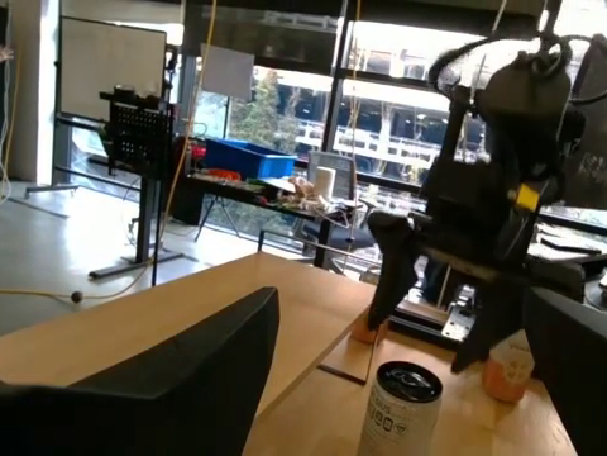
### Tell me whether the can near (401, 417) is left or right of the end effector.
right

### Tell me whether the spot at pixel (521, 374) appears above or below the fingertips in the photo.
below

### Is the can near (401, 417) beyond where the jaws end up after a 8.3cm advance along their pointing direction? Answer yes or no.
yes

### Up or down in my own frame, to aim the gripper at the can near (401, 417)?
down

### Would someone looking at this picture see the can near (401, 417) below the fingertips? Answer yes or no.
yes

